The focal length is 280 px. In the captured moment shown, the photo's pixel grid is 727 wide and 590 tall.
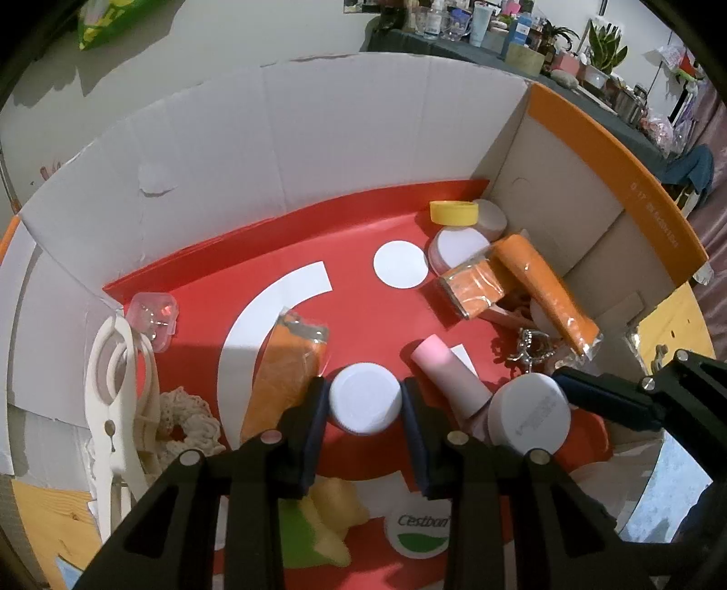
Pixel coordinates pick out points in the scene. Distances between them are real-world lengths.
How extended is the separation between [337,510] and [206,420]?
7.1 cm

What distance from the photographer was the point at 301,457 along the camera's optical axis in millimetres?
72

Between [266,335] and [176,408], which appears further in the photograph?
[266,335]

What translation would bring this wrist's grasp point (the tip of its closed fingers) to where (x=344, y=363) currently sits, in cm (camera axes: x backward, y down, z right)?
(-0.4, -1.1, -0.9)

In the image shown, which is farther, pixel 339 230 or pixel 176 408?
pixel 339 230

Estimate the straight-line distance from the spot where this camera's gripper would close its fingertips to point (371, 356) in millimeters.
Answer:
16

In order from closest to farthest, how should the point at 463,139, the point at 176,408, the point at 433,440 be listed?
the point at 433,440 → the point at 176,408 → the point at 463,139

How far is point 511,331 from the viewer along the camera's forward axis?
0.145 meters

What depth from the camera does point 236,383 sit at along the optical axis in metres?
0.125

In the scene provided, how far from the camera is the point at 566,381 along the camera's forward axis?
9.5 cm

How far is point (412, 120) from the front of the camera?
109 millimetres

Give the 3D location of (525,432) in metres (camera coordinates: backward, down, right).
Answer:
(-0.091, 0.047, 0.065)

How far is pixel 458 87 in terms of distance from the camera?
0.310 ft

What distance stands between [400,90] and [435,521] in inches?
7.24

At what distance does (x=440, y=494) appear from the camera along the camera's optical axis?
0.066 meters

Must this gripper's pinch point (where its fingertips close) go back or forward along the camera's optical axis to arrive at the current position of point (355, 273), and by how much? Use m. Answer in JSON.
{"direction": "forward", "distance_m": 0.024}

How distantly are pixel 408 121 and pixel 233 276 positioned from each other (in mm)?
125

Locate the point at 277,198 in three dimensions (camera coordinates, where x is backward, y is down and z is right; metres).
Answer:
(-0.125, -0.058, -0.043)

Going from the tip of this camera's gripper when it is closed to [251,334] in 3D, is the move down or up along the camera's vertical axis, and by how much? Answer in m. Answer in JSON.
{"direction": "up", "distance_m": 0.025}

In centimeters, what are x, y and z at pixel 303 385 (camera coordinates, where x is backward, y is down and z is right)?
(-11.6, 3.0, -2.6)

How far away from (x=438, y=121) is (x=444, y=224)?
2.73 inches

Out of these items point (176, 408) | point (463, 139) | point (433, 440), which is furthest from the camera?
point (463, 139)

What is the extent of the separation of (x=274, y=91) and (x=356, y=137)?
0.148ft

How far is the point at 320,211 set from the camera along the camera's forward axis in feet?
0.466

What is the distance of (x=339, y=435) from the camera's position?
0.119 m

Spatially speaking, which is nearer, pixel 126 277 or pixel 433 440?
pixel 433 440

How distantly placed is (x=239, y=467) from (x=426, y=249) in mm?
147
